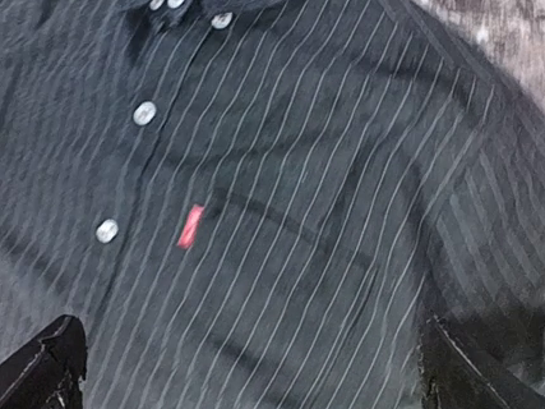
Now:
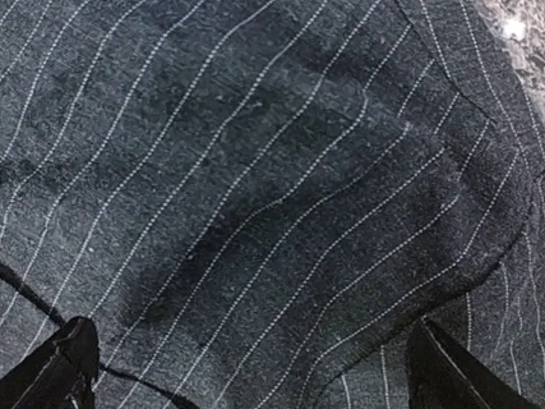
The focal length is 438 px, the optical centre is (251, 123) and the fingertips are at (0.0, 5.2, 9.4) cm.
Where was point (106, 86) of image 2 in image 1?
[301, 101]
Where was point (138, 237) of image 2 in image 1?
[327, 168]
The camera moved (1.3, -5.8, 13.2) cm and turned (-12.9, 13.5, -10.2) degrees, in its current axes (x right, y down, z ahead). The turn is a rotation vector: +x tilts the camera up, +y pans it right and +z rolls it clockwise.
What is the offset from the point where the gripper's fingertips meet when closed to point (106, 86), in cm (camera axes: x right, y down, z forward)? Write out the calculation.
Match in image 1: (301, 101)
Lens distortion: small
With the camera's turn undone = (301, 101) rotated by (12.9, -13.5, 10.2) degrees = (210, 0)
Disparity in x = 210 - 106 = 104 px
Pixels from centre = 210 - 251 = -41 px
Depth = (focal length * move right - pixels from centre * move ahead) / disparity = (438 * 1.3 - (-41) * 13.2) / 104 = (569.4 - (-541.2)) / 104 = 1110.6 / 104 = 10.7 cm
Right of the camera ≈ -3.7 cm
Down from the camera ≈ -1.0 cm
From the fingertips = (right, down, depth) - fingertips = (-3.7, -1.0, 10.7) - (0.0, 5.2, 9.4) = (-3.7, -6.2, 1.3) cm
Is that point where the fingertips would close? no
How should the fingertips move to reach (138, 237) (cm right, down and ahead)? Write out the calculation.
Match in image 1: (327, 168)
Lens distortion: small
With the camera's turn undone = (327, 168) rotated by (12.9, -13.5, 10.2) degrees = (223, 73)
Disparity in y = 73 - 237 = -164 px
Pixels from centre = 73 - 123 = -50 px
Depth = (focal length * move down - pixels from centre * move ahead) / disparity = (438 * (-5.8) - (-50) * 13.2) / (-164) = (-2540.4 - (-660)) / (-164) = -1880.4 / (-164) = 11.5 cm
Right of the camera ≈ -3.1 cm
Down from the camera ≈ 3.1 cm
From the fingertips = (right, down, depth) - fingertips = (-3.1, 3.1, 11.5) - (0.0, 5.2, 9.4) = (-3.1, -2.1, 2.1) cm
Is that point where the fingertips would close? no
